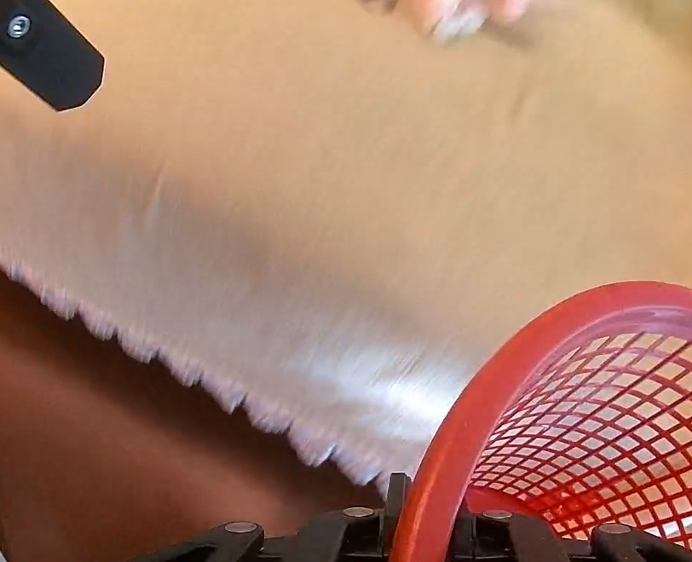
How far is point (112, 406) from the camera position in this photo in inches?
22.34

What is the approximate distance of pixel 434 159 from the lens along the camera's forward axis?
0.36 metres

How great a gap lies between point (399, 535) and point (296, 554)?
0.02 m

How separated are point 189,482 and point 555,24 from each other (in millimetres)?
643

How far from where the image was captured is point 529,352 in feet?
0.35

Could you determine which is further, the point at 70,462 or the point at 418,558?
the point at 70,462

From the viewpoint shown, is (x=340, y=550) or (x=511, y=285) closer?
(x=340, y=550)

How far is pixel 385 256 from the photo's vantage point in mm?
325

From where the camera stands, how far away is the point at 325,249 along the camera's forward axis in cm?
33.1

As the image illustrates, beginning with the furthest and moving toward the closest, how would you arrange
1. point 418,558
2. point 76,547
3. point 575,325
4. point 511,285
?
point 76,547 → point 511,285 → point 575,325 → point 418,558

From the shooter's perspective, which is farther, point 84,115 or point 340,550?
point 84,115

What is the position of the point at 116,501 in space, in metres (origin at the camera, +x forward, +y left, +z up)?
(0.519, 0.260, -0.228)

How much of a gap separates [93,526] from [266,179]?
424 millimetres

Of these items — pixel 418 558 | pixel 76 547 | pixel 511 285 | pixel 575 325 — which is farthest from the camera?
pixel 76 547

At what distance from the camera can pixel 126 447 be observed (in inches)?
21.67

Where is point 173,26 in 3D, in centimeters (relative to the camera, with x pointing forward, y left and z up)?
(38.1, 14.1, 20.4)

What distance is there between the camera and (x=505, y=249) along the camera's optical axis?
1.128 feet

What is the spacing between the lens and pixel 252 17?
401 millimetres

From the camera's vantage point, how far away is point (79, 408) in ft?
1.83

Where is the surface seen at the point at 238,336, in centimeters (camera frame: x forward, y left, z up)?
(37.4, 7.6, -3.8)

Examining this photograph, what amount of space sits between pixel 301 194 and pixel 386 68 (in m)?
0.14

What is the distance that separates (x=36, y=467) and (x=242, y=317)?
1.195 feet

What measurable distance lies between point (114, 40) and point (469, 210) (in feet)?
0.99
